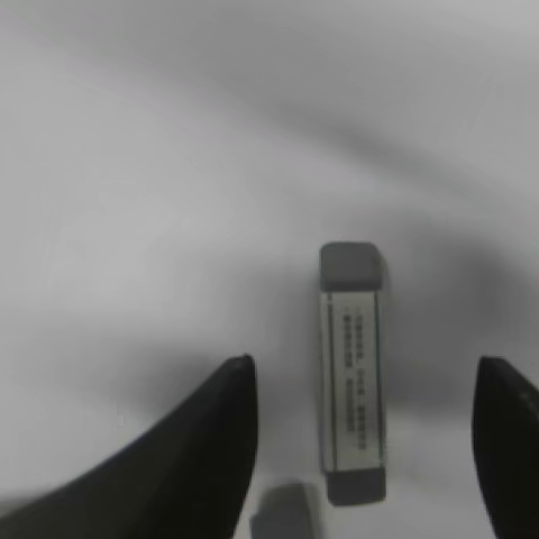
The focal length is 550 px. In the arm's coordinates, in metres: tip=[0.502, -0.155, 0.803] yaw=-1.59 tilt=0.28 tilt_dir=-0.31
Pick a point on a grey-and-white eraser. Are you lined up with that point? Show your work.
Grey-and-white eraser: at (350, 266)
Spot straight below the gripper: (357, 379)
Error right in the image ≈ -0.002 m
Error up in the image ≈ 0.029 m
Image right, in the arm's axes = (cos(yaw), sin(yaw)) = (cos(-1.59), sin(-1.59)) = (-0.019, -1.000)
Image up, in the arm's axes = (-sin(yaw), cos(yaw)) = (1.000, -0.019)
Move = error right * image right + error up * image up = -0.002 * (-0.019, -1.000) + 0.029 * (1.000, -0.019) = (0.029, 0.001) m
Goal = tip + move = (0.502, -0.155) + (0.029, 0.001) = (0.531, -0.154) m
Length of the move = sqrt(0.029^2 + 0.001^2) = 0.029 m
Lined up (within 0.02 m)? 0.029 >= 0.02, so no
